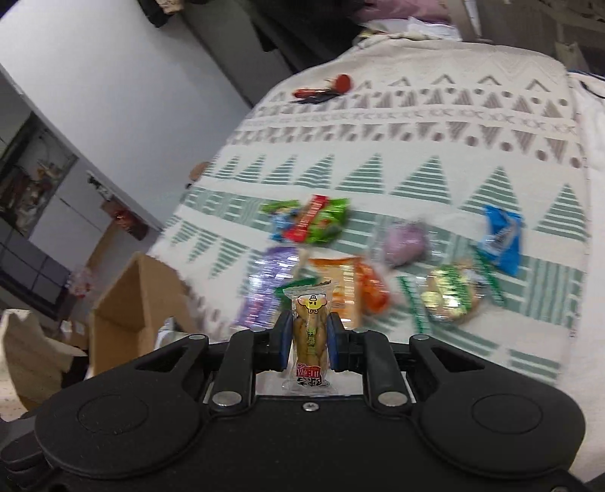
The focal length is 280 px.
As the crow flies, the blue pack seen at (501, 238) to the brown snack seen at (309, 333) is 192mm.
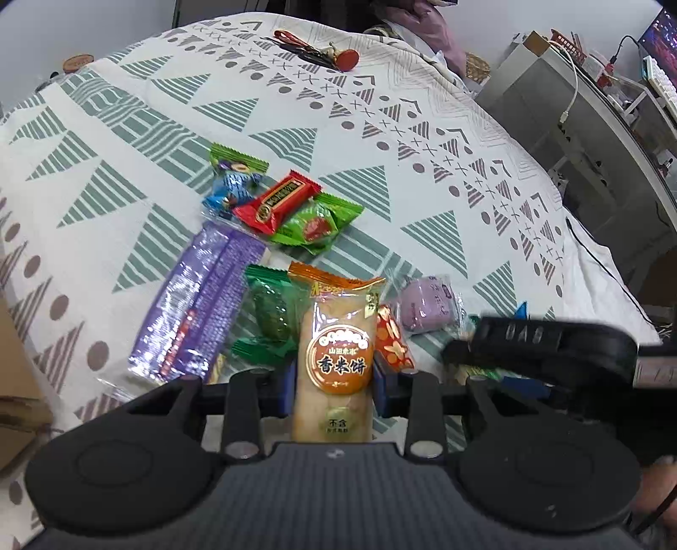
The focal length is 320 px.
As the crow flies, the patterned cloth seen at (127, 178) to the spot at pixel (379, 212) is 218mm.
